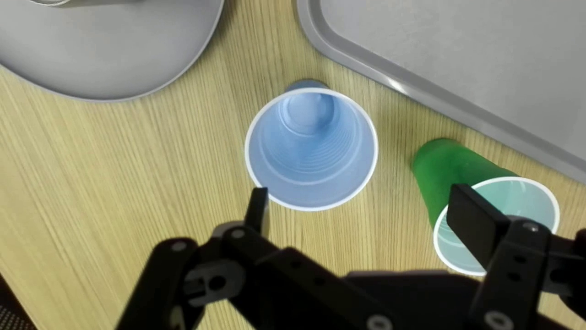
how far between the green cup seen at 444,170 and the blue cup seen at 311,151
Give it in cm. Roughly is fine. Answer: Approximately 12 cm
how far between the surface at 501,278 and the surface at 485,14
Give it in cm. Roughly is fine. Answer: Approximately 29 cm
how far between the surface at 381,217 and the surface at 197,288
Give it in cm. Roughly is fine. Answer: Approximately 32 cm
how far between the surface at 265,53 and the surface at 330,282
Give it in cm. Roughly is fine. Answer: Approximately 27 cm
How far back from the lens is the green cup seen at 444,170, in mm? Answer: Approximately 289 mm
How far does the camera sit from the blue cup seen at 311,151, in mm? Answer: Approximately 315 mm
